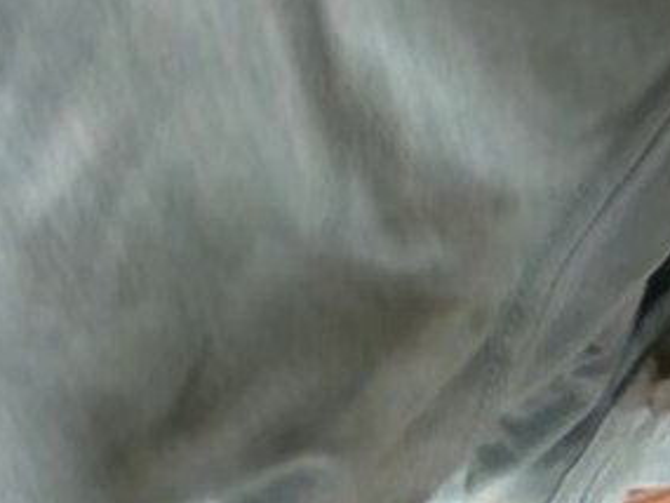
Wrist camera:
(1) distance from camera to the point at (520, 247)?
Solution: 17.4 centimeters
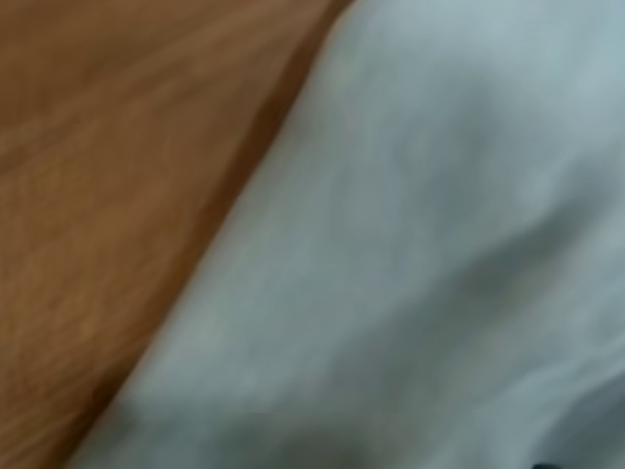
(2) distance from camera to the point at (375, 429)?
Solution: 15.2 centimeters
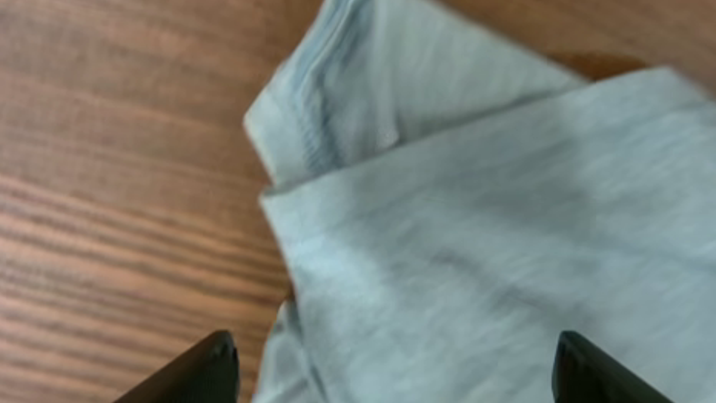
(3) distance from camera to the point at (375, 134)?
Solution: 14.9 centimeters
